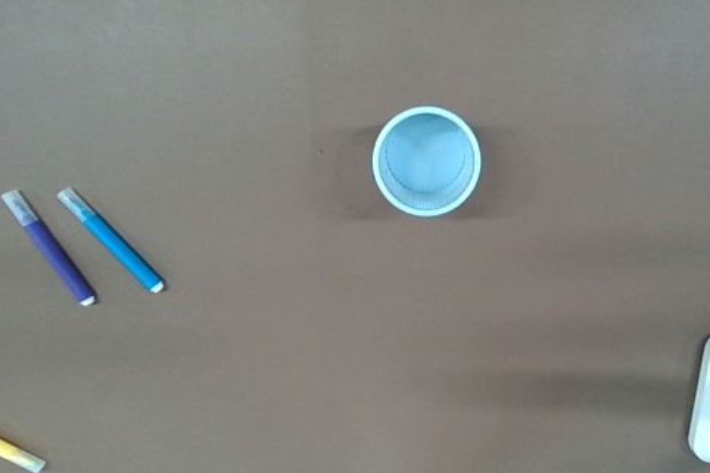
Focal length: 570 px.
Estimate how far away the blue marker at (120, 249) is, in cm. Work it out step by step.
True size: about 13.6 cm
Opposite edges: (62, 191), (161, 290)
Apparent size = sqrt((161 - 62)^2 + (290 - 191)^2) = 140 px
Depth = focal length * true size / apparent size = 570 * 13.6 / 140 = 55.4 cm
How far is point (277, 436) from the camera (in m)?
0.664
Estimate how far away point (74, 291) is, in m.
0.593
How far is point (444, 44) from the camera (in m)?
0.534
